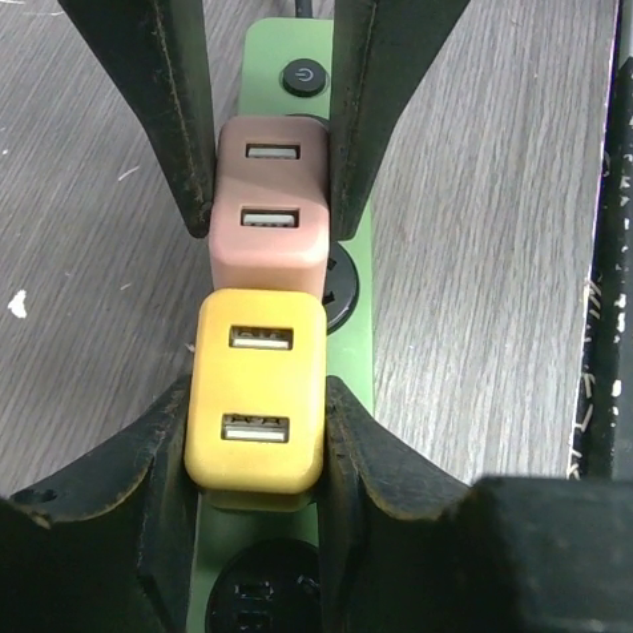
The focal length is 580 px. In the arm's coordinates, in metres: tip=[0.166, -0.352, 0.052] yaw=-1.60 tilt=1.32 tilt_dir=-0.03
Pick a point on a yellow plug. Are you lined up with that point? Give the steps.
Yellow plug: at (257, 402)
Spot straight below the gripper: (253, 391)
Offset right in the picture: about 0.002 m
Offset up in the picture: about -0.015 m
Picture right, in the arm's axes = (cos(yaw), sin(yaw)) = (cos(-1.60), sin(-1.60)) = (-0.029, -1.000)
Picture up, in the arm's axes = (-sin(yaw), cos(yaw)) = (1.000, -0.029)
Move = offset right * picture right + offset up * picture up = 0.002 * (-0.029, -1.000) + (-0.015) * (1.000, -0.029) = (-0.015, -0.002) m
Goal = tip + move = (0.166, -0.352) + (-0.015, -0.002) = (0.151, -0.354) m
Length of the move = sqrt((-0.015)^2 + (-0.002)^2) = 0.015 m
Lined up (within 0.02 m)? 0.015 < 0.02, so yes
